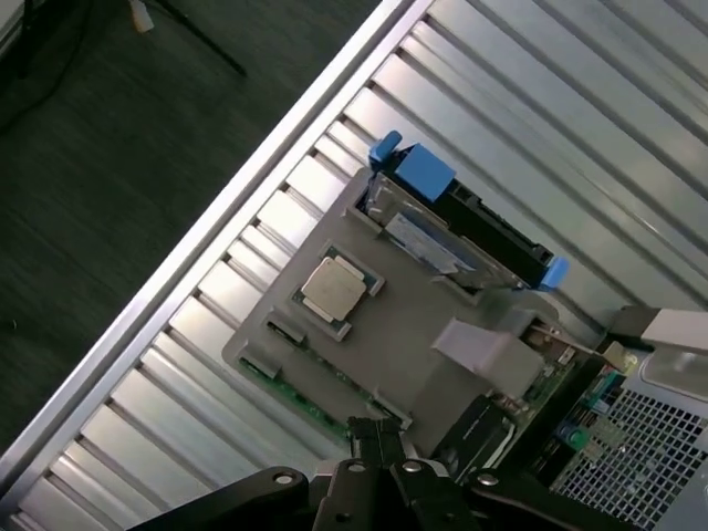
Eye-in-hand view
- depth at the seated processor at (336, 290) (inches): 14.1
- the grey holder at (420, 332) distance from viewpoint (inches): 14.7
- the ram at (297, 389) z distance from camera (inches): 14.5
